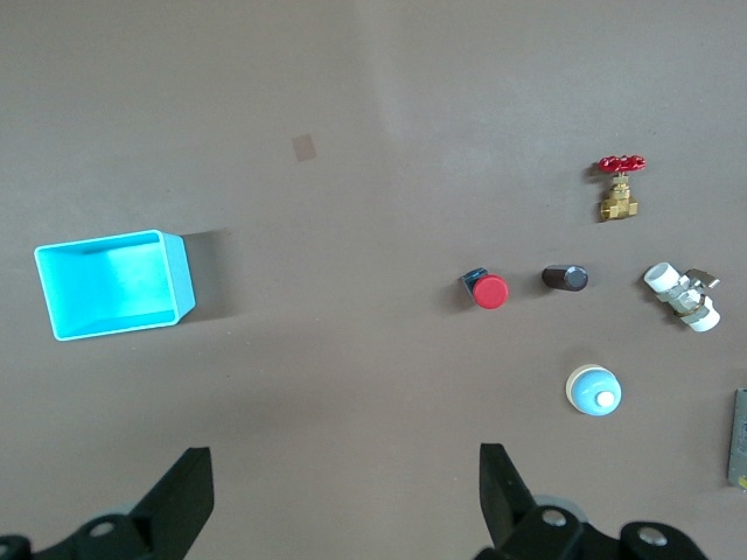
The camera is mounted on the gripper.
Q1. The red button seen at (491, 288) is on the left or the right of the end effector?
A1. Right, I think.

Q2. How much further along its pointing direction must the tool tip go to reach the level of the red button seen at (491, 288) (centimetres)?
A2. About 33.9 cm.

